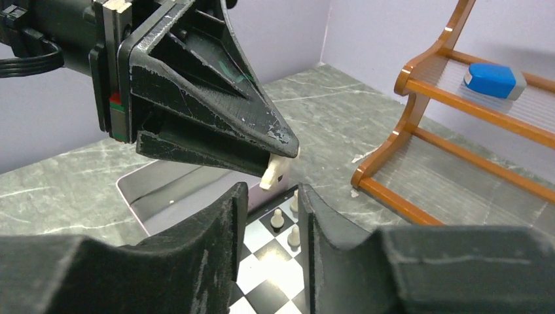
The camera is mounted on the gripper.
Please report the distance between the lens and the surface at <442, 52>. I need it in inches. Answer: 14.5 in
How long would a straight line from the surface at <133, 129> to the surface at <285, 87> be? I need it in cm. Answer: 49.6 cm
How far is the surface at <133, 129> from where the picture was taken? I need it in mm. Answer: 141 mm
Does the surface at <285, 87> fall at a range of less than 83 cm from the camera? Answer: yes
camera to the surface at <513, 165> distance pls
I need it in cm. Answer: 46.5 cm
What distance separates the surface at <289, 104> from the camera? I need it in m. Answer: 0.563 m
